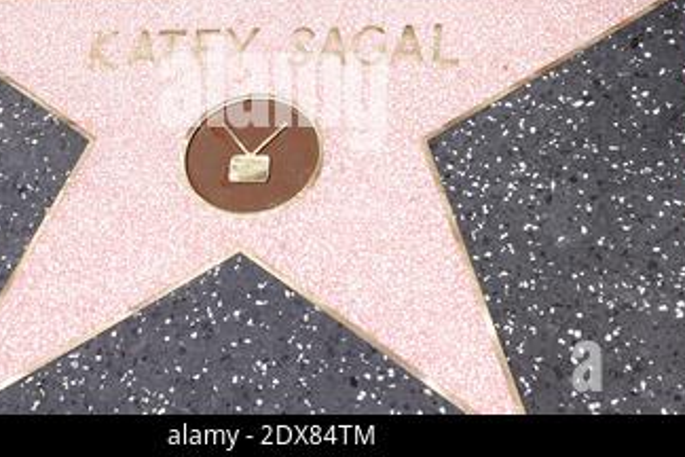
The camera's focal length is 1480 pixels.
Query: Teleop here, how wide is the round bronze medallion so I can set the jaws in feet?
Result: 0.4 ft.
